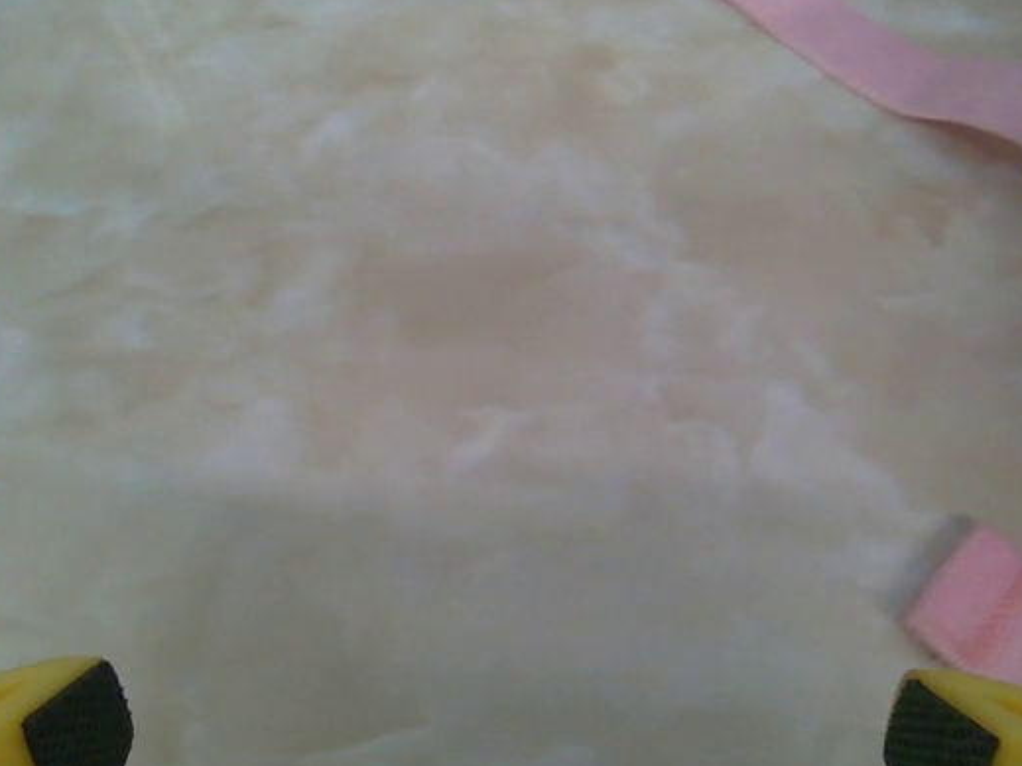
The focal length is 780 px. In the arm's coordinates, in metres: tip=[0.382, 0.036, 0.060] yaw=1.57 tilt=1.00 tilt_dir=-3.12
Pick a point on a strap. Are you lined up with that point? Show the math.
Strap: pixel (904, 71)
Spot straight below the gripper: (510, 759)
Gap right in the image ≈ 0.107 m
Gap up in the image ≈ 0.171 m
Image right, in the arm's axes = (cos(yaw), sin(yaw)) = (cos(1.57), sin(1.57)) = (0.001, 1.000)
Image up, in the arm's axes = (-sin(yaw), cos(yaw)) = (-1.000, 0.001)
Move = gap right × image right + gap up × image up = 0.107 × (0.001, 1.000) + 0.171 × (-1.000, 0.001) = (-0.171, 0.107) m
Goal = tip + move = (0.382, 0.036) + (-0.171, 0.107) = (0.211, 0.143) m
Length of the move = √((-0.171)² + 0.107²) = 0.202 m
Lined up (within 0.02 m)? 0.202 ≥ 0.02, so no
